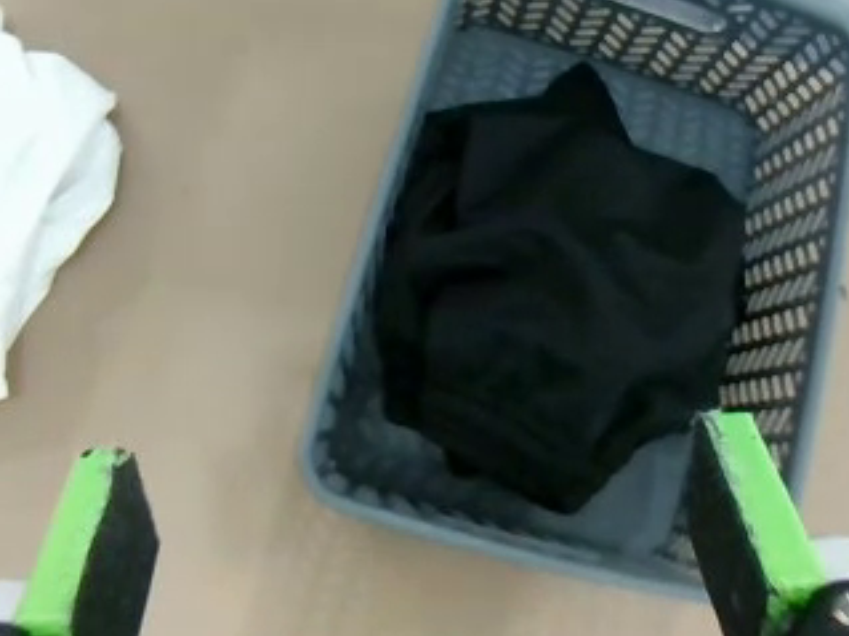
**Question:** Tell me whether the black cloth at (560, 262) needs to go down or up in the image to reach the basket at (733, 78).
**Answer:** up

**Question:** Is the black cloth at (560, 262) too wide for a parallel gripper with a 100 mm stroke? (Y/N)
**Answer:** Y

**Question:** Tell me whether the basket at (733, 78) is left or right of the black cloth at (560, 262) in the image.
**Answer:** right

